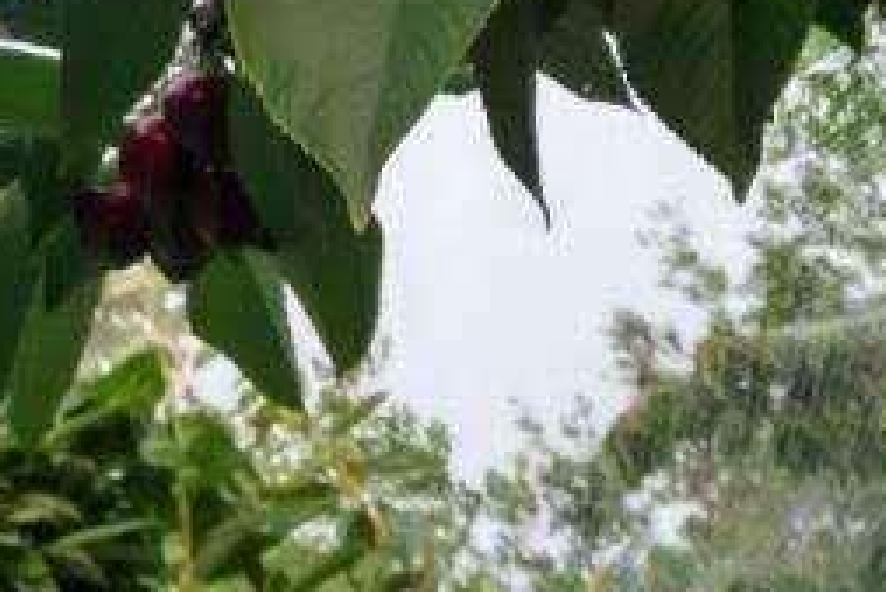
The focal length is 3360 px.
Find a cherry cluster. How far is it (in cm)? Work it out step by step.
Pixel: (173, 183)
Edges: (131, 267), (215, 68)
Size in the image = sqrt((215 - 131)^2 + (267 - 68)^2) = 216 px
Physical size ≈ 5.0 cm
Depth = focal length * physical size / size in the image = 3360 * 5.0 / 216 = 77.8 cm
